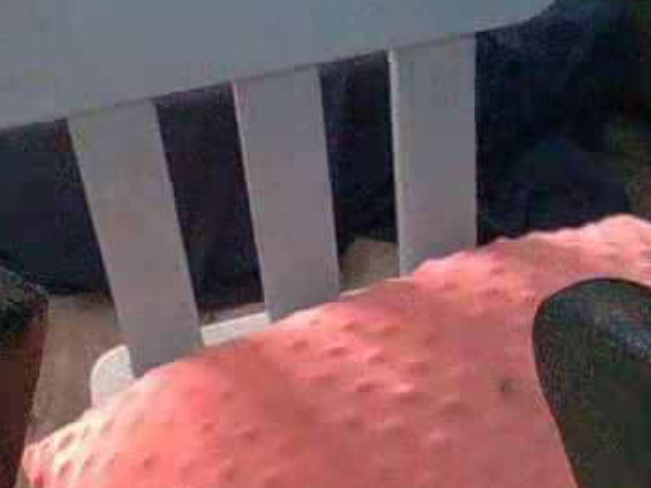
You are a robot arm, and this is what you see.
Q1. What depth does the camera see pixel [124, 32] at? Report lengths in inches. Leave out the unit.
A1. 14.2

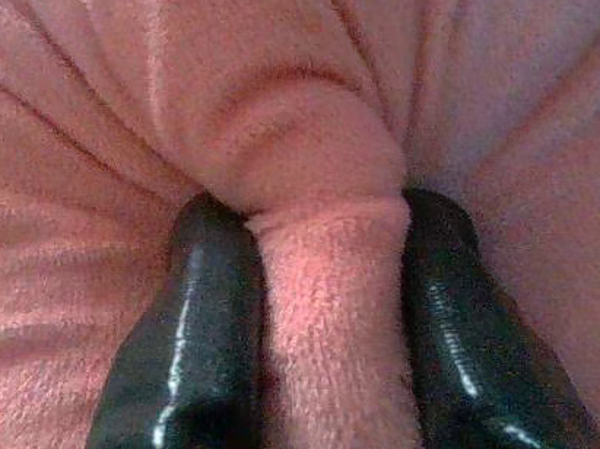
Q2. What depth does the camera see pixel [543, 270] at? Report lengths in inches. Leave out the unit.
A2. 3.5

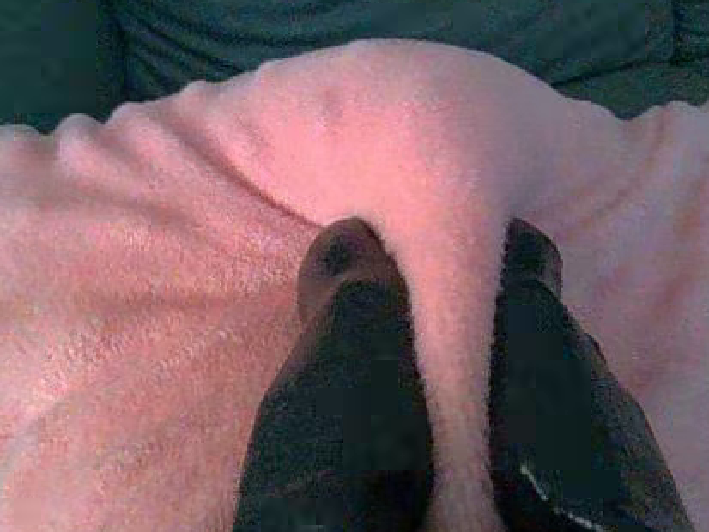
Q3. What depth does the camera see pixel [598, 117] at? Report lengths in inches. Leave out the unit.
A3. 5.0

